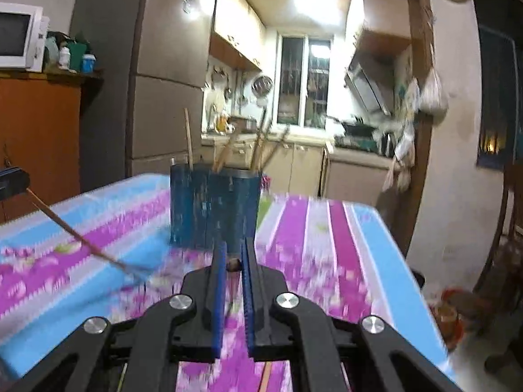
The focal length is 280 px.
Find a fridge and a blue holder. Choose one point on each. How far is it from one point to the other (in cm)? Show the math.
Fridge: at (144, 20), depth: about 94.5 cm
Blue holder: at (214, 208), depth: about 42.4 cm
Difference in the image plane: about 78.1 cm
Depth difference = 94.5 - 42.4 = 52.1 cm
Distance = sqrt(difference in the image plane^2 + depth difference^2) = sqrt(78.1^2 + 52.1^2) = 93.9 cm
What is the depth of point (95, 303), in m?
0.282
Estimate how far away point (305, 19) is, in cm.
296.9
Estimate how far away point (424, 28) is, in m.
1.113
